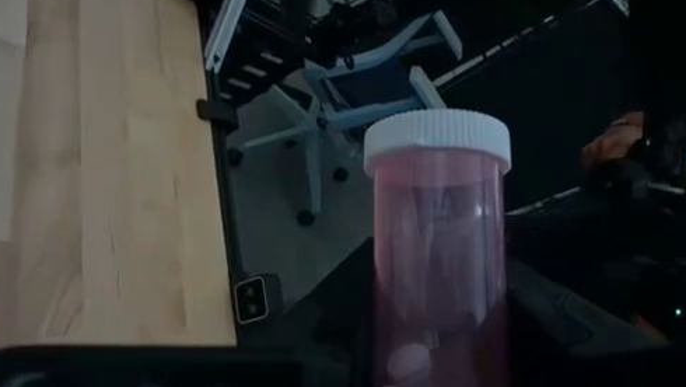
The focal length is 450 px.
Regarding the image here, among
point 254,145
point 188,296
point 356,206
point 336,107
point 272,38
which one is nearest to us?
point 188,296

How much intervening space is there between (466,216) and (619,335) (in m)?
0.028

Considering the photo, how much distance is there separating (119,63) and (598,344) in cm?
56.6

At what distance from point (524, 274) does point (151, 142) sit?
50.5 centimetres

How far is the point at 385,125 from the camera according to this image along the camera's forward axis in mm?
82

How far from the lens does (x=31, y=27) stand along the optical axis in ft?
1.514

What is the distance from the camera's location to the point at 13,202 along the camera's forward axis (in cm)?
39.6

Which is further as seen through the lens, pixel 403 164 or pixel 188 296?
pixel 188 296

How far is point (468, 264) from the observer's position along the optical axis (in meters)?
0.074

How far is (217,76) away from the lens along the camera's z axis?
62.9cm

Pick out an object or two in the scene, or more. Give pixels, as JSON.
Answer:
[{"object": "pink see-through medicine bottle", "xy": [437, 274]}]

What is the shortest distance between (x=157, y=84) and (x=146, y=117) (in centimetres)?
5.1

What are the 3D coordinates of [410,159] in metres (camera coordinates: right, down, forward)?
(0.012, -0.006, 0.078)

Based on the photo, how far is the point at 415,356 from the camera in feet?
0.232

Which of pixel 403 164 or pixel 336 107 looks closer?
pixel 403 164

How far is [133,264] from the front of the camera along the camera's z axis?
1.482ft

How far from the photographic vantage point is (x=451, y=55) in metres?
1.888

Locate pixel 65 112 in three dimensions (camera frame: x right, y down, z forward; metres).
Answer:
(-0.264, -0.077, 0.455)
